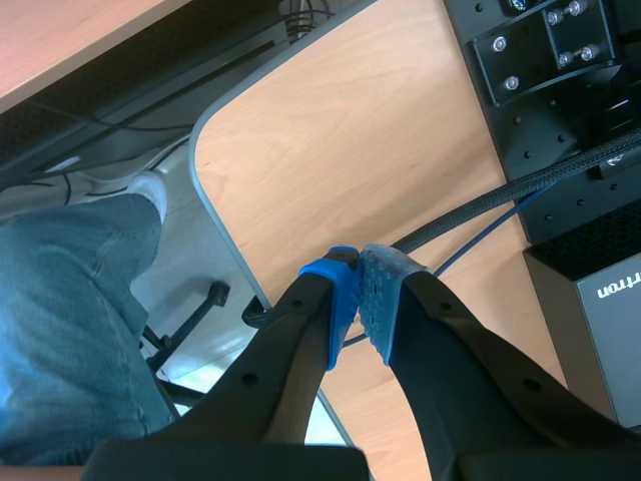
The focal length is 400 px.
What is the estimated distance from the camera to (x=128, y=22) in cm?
30.4

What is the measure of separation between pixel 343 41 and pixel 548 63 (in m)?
0.16

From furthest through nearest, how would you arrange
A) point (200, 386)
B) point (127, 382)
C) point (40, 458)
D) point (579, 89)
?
1. point (200, 386)
2. point (127, 382)
3. point (40, 458)
4. point (579, 89)

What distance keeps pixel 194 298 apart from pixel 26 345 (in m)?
0.57

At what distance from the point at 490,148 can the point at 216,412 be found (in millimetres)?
330

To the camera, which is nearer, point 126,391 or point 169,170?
point 126,391

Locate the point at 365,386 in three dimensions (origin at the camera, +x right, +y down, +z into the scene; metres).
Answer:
(0.041, 0.139, 0.397)

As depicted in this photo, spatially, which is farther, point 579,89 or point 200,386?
point 200,386

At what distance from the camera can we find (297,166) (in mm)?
330

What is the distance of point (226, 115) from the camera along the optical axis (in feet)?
1.03

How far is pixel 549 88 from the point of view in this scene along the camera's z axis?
30.7cm

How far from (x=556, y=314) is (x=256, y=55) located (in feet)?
1.53

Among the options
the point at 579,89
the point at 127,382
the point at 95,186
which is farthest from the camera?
the point at 95,186

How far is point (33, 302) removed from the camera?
573mm

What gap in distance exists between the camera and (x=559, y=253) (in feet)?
1.07

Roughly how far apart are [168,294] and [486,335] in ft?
3.77

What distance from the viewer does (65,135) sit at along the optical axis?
1.603 feet

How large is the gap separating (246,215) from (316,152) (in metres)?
0.08

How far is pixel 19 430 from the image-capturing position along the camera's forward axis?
1.683 ft

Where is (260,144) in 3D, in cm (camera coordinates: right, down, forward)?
(-5.2, -8.5, 32.3)

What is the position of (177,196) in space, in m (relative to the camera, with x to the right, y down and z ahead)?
(-0.387, -0.136, 1.042)

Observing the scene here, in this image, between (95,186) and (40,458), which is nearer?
(40,458)

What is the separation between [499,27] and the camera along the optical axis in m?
0.29
